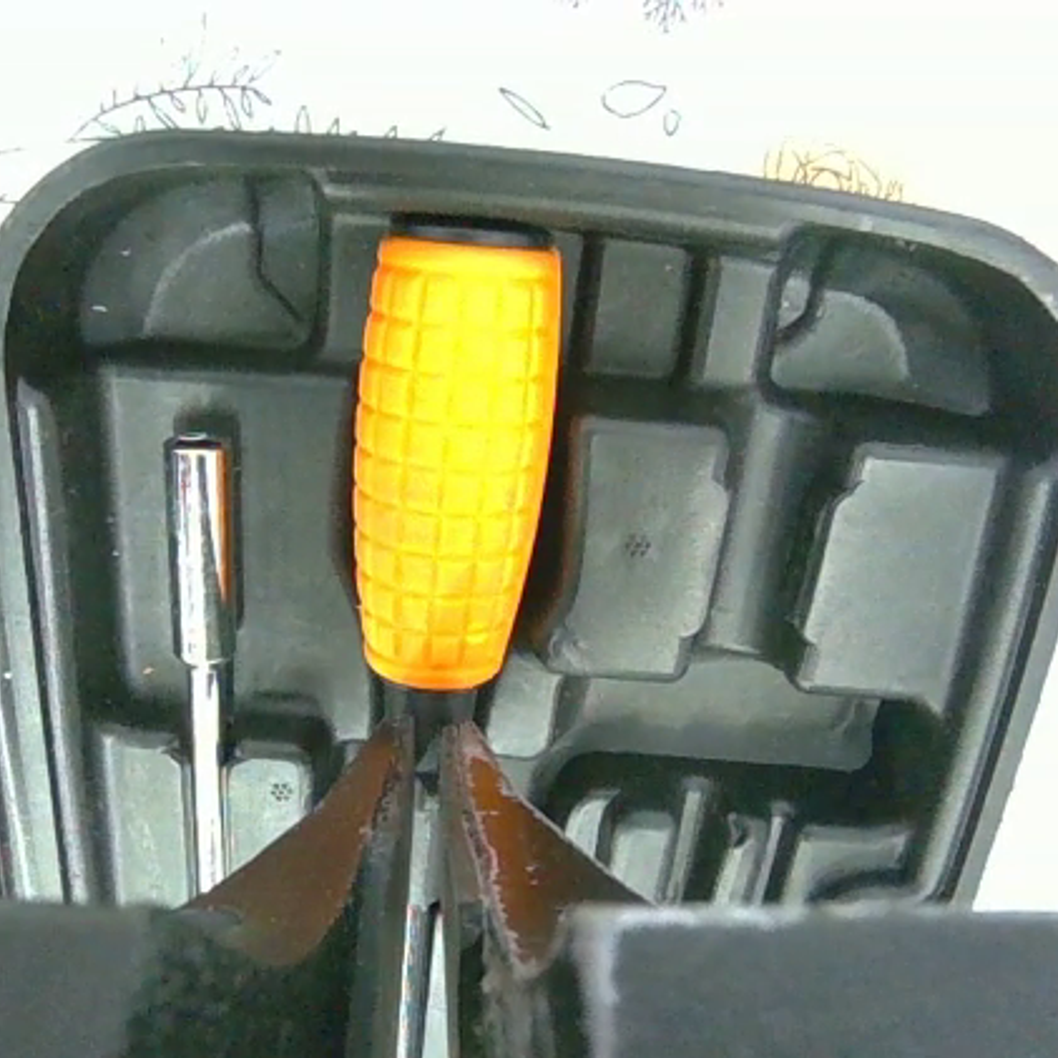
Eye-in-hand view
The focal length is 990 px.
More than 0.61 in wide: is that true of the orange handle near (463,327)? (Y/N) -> Y.
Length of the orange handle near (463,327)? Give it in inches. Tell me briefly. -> I'd put the orange handle near (463,327) at 2.6 in.
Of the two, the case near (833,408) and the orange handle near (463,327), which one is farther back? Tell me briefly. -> It's the case.
